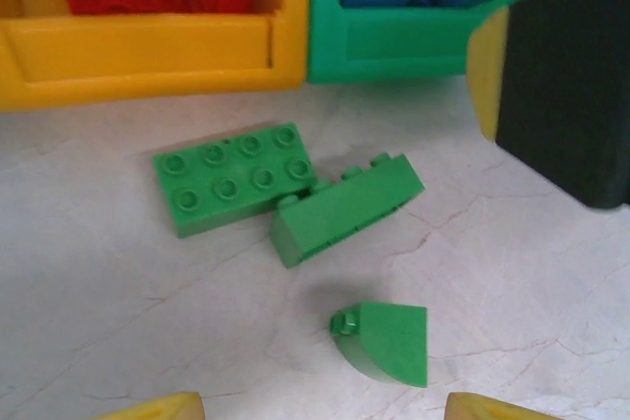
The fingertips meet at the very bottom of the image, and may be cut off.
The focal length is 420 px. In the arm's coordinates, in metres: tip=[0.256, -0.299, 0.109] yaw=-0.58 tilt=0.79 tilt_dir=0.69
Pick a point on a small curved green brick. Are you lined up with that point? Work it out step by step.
Small curved green brick: pixel (387, 342)
Spot straight below the gripper: (263, 400)
Gap right in the image ≈ 0.043 m
Gap up in the image ≈ 0.022 m
Image right, in the arm's axes = (cos(yaw), sin(yaw)) = (cos(-0.58), sin(-0.58)) = (0.836, -0.548)
Image up, in the arm's axes = (-sin(yaw), cos(yaw)) = (0.548, 0.836)
Move = gap right × image right + gap up × image up = 0.043 × (0.836, -0.548) + 0.022 × (0.548, 0.836) = (0.048, -0.005) m
Target = tip + move = (0.256, -0.299) + (0.048, -0.005) = (0.304, -0.304) m
Length of the move = √(0.048² + (-0.005)²) = 0.048 m
Lined up (within 0.02 m)? 0.048 ≥ 0.02, so no
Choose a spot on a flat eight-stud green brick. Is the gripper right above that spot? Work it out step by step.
Flat eight-stud green brick: pixel (234, 179)
Spot straight below the gripper: (263, 400)
Gap right in the image ≈ -0.018 m
Gap up in the image ≈ 0.088 m
Image right, in the arm's axes = (cos(yaw), sin(yaw)) = (cos(-0.58), sin(-0.58)) = (0.836, -0.548)
Image up, in the arm's axes = (-sin(yaw), cos(yaw)) = (0.548, 0.836)
Move = gap right × image right + gap up × image up = -0.018 × (0.836, -0.548) + 0.088 × (0.548, 0.836) = (0.033, 0.083) m
Target = tip + move = (0.256, -0.299) + (0.033, 0.083) = (0.289, -0.216) m
Length of the move = √(0.033² + 0.083²) = 0.089 m
Lined up (within 0.02 m)? 0.089 ≥ 0.02, so no
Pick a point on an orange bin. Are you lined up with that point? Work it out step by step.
Orange bin: pixel (146, 53)
Spot straight below the gripper: (263, 400)
Gap right in the image ≈ -0.054 m
Gap up in the image ≈ 0.125 m
Image right, in the arm's axes = (cos(yaw), sin(yaw)) = (cos(-0.58), sin(-0.58)) = (0.836, -0.548)
Image up, in the arm's axes = (-sin(yaw), cos(yaw)) = (0.548, 0.836)
Move = gap right × image right + gap up × image up = -0.054 × (0.836, -0.548) + 0.125 × (0.548, 0.836) = (0.023, 0.134) m
Target = tip + move = (0.256, -0.299) + (0.023, 0.134) = (0.279, -0.165) m
Length of the move = √(0.023² + 0.134²) = 0.136 m
Lined up (within 0.02 m)? 0.136 ≥ 0.02, so no
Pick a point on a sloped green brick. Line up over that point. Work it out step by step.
Sloped green brick: pixel (347, 208)
Spot straight below the gripper: (263, 400)
Gap right in the image ≈ 0.026 m
Gap up in the image ≈ 0.075 m
Image right, in the arm's axes = (cos(yaw), sin(yaw)) = (cos(-0.58), sin(-0.58)) = (0.836, -0.548)
Image up, in the arm's axes = (-sin(yaw), cos(yaw)) = (0.548, 0.836)
Move = gap right × image right + gap up × image up = 0.026 × (0.836, -0.548) + 0.075 × (0.548, 0.836) = (0.063, 0.048) m
Target = tip + move = (0.256, -0.299) + (0.063, 0.048) = (0.319, -0.251) m
Length of the move = √(0.063² + 0.048²) = 0.079 m
Lined up to begin with (within 0.02 m)? 0.079 ≥ 0.02, so no
